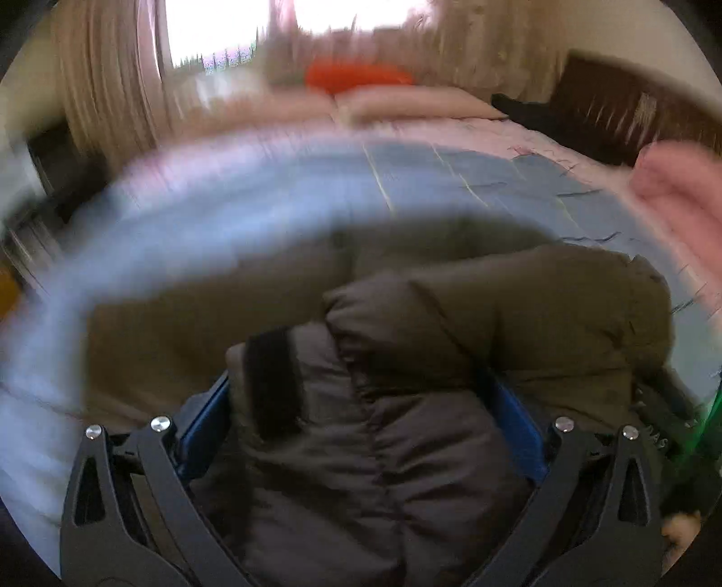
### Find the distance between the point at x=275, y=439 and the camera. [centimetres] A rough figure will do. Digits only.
8

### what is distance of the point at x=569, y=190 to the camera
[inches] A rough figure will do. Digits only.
17

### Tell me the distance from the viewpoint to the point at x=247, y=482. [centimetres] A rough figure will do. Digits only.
7

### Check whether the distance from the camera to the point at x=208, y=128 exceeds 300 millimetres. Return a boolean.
True

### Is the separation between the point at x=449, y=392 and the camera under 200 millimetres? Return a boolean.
True

